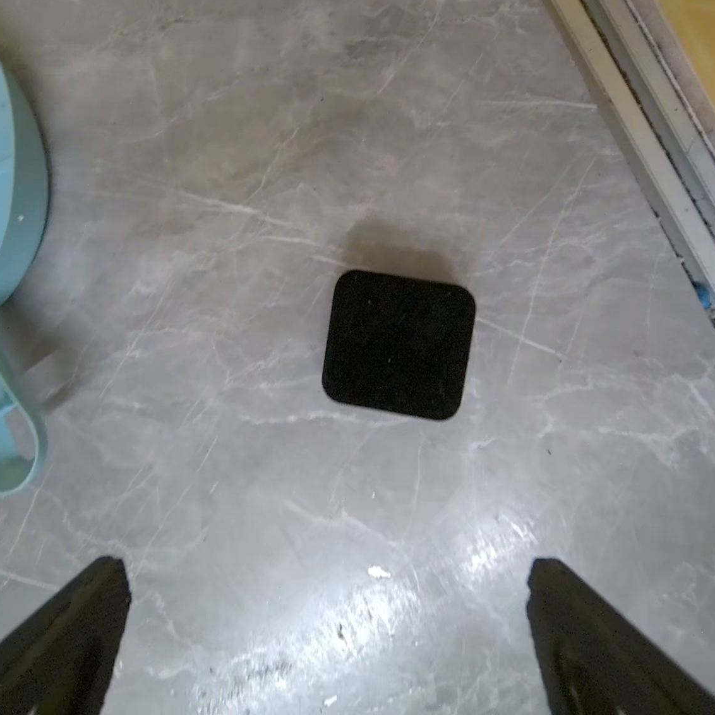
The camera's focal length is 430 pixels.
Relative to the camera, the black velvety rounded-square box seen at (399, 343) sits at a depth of 17 cm.
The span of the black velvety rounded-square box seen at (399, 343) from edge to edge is 6 cm.
